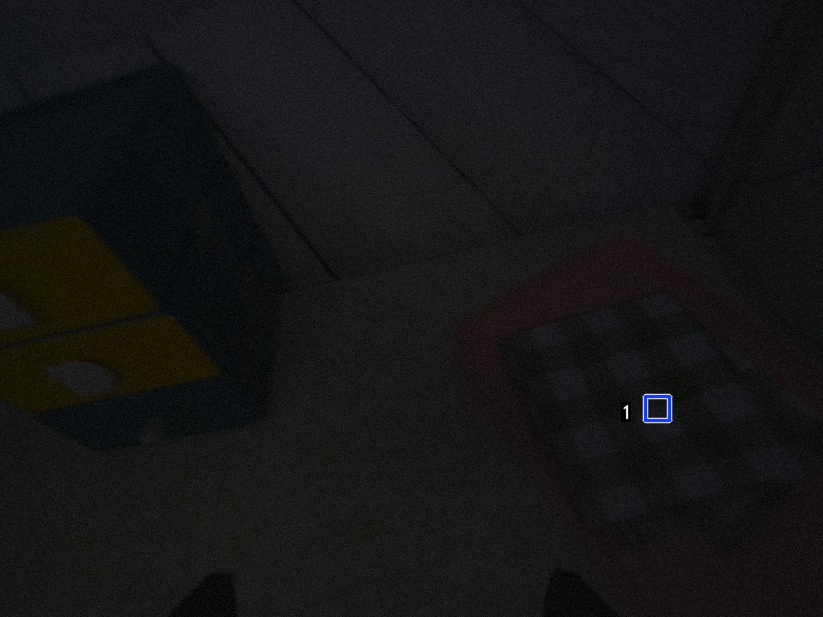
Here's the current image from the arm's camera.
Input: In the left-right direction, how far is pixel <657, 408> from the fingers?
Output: 7.7 inches right
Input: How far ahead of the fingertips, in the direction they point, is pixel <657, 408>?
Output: 7.3 inches
